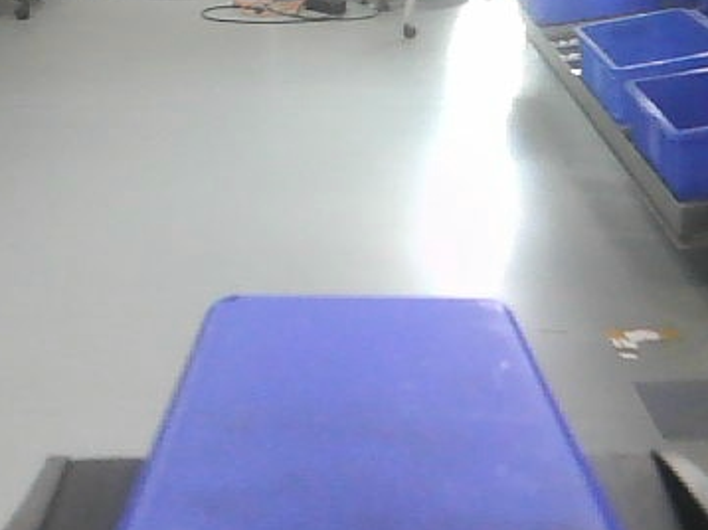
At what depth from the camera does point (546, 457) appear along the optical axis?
0.086 m

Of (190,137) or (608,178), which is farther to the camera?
(190,137)

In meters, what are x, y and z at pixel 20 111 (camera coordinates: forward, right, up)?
(3.107, -1.054, 0.486)

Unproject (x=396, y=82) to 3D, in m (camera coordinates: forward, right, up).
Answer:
(3.419, 0.149, 0.642)

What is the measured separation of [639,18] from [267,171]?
42.36 inches

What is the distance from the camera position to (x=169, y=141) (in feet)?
9.627

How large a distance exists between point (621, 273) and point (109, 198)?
130.6 cm

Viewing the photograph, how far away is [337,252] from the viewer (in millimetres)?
2338

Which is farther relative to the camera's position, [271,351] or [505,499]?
[271,351]

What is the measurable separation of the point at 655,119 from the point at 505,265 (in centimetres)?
47.8

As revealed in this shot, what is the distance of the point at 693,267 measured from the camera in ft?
7.115

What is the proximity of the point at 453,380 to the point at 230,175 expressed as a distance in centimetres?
268.0

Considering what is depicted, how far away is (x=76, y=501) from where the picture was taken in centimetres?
9.3

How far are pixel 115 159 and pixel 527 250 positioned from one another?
1215mm

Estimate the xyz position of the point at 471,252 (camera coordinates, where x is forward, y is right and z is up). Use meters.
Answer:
(2.364, 0.285, 0.031)

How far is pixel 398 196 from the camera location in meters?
2.629

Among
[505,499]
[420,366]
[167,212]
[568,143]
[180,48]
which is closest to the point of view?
[505,499]

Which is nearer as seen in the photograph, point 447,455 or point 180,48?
point 447,455

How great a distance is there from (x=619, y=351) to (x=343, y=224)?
0.820 metres

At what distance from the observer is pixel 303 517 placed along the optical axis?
7.8cm

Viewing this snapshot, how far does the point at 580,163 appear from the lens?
2722 mm

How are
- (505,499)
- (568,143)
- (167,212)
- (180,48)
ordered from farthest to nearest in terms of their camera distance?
1. (180,48)
2. (568,143)
3. (167,212)
4. (505,499)

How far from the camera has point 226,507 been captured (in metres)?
0.079
